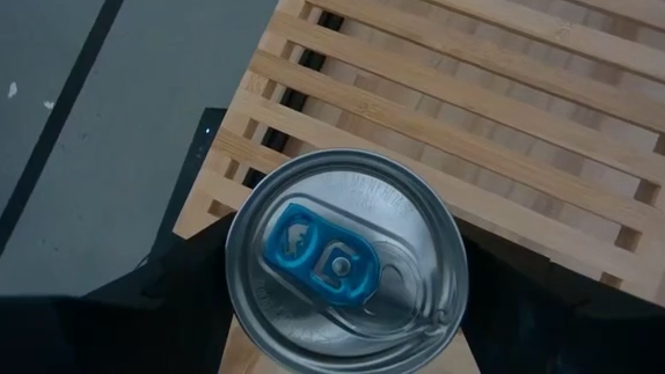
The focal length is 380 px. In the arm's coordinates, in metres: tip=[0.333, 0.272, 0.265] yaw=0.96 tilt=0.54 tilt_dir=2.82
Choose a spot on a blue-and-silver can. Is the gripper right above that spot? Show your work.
Blue-and-silver can: pixel (349, 271)
Going straight down, the gripper lands at: (351, 234)
Error right in the picture ≈ 0.002 m
Error up in the picture ≈ -0.008 m
Picture right, in the arm's axes = (cos(yaw), sin(yaw)) = (cos(0.96), sin(0.96)) = (0.574, 0.819)
Picture up, in the arm's axes = (-sin(yaw), cos(yaw)) = (-0.819, 0.574)
Move = error right × picture right + error up × picture up = 0.002 × (0.574, 0.819) + (-0.008) × (-0.819, 0.574) = (0.008, -0.003) m
Target = tip + move = (0.333, 0.272) + (0.008, -0.003) = (0.341, 0.269) m
Length of the move = √(0.008² + (-0.003)²) = 0.009 m
Lined up (within 0.02 m)? 0.009 < 0.02, so yes
